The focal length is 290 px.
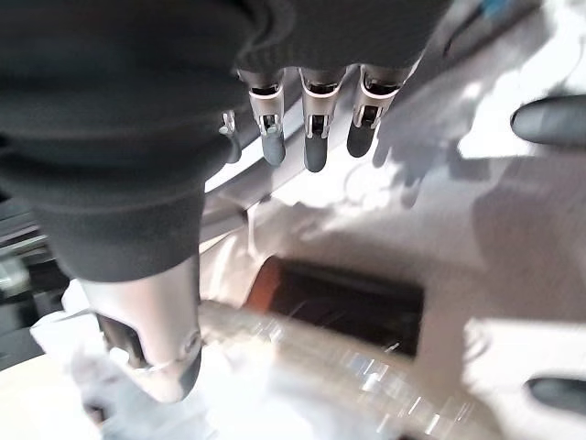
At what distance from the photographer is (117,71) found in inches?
1.72

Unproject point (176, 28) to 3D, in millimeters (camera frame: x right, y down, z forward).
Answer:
(-16, -31, 44)

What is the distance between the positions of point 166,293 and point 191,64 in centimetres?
5.2

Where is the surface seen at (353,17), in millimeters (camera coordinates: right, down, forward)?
(15, -45, 60)

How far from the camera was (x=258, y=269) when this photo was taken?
655mm

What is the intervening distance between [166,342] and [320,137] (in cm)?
13.4

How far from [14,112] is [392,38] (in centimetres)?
7.6

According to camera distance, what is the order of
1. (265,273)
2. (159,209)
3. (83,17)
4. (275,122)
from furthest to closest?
(265,273)
(275,122)
(159,209)
(83,17)

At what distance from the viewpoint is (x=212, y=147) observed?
0.064 meters

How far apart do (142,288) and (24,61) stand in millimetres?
48

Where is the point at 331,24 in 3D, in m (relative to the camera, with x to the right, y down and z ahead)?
(0.011, -0.044, 0.061)

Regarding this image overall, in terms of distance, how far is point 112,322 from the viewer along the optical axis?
7.3 cm

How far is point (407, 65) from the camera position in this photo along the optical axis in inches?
3.24

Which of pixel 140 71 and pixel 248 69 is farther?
pixel 248 69

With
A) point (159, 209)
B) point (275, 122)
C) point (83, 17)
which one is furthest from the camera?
point (275, 122)

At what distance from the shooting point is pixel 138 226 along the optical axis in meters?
0.061

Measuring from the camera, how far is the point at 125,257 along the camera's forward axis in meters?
0.064

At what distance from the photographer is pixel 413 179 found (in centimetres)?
46.4

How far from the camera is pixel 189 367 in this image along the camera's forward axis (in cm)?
8.8

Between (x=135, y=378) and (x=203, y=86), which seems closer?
(x=203, y=86)

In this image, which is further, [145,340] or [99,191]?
[145,340]

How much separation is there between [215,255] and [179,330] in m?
0.638

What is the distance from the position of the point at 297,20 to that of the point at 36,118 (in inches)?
1.98
